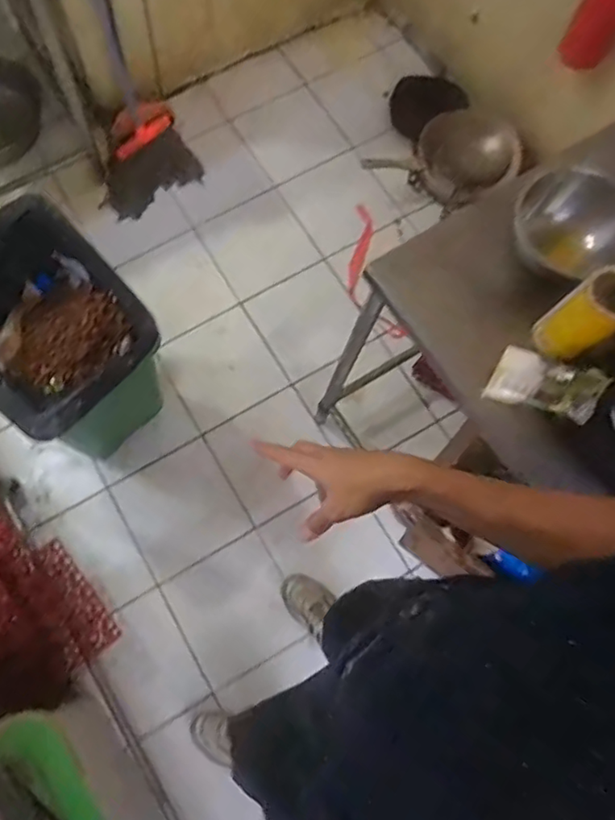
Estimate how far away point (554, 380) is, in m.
0.75
